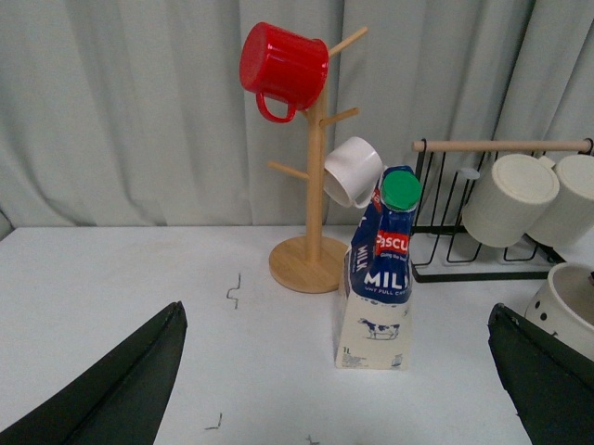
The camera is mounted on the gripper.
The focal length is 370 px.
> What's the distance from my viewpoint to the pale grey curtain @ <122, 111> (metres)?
Roughly 0.506m.
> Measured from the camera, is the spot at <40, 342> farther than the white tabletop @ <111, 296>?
No.
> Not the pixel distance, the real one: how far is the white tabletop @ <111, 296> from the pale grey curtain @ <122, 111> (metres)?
Roughly 0.251m.
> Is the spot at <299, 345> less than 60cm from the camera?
Yes.
